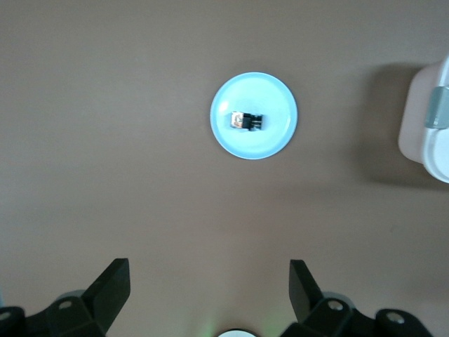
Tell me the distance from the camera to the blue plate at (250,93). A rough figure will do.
59 cm
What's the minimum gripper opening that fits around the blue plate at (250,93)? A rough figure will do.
19 cm
